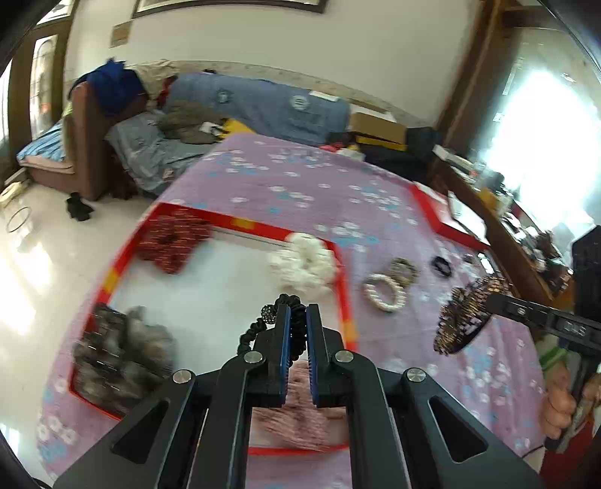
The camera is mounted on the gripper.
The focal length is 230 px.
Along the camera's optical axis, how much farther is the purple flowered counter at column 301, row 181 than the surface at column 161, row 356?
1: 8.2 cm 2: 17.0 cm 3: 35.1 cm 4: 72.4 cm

3

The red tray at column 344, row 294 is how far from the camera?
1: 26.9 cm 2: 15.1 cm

1

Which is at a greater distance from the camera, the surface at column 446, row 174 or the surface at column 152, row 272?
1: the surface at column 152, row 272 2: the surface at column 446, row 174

2

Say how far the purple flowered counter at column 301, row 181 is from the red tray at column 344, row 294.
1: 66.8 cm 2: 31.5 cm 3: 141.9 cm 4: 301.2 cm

2

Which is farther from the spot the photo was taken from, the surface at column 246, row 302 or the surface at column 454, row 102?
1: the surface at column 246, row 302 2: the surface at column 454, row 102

2

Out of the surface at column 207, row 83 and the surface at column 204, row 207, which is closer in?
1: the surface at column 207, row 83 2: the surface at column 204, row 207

2

